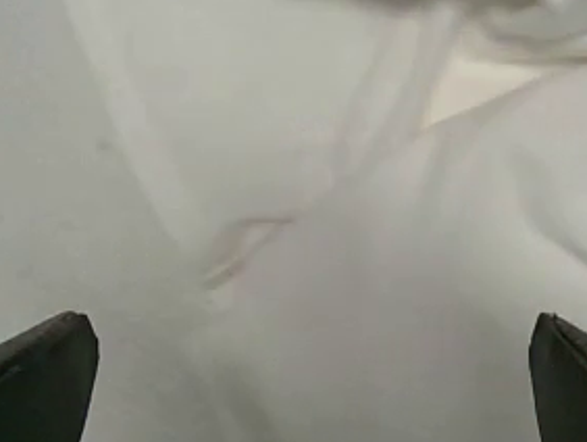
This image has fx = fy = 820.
Where along the depth axis is point [454, 169], counting from the camera? Round it. Tell me briefly.

Roughly 24cm from the viewpoint.

How far away does point [71, 13] sit from the point where this was shot? Round it. Tell me briefly.

Its depth is about 26cm.

Estimate the distance from the camera to point [402, 192]. Round it. Tell me briefly.

I'd say 24cm.

What's the depth to point [80, 251]? Round it. Tell me briefly.

I'd estimate 26cm.

Depth to point [356, 332], please. Round it. Tell me briefly.

That's 25cm.

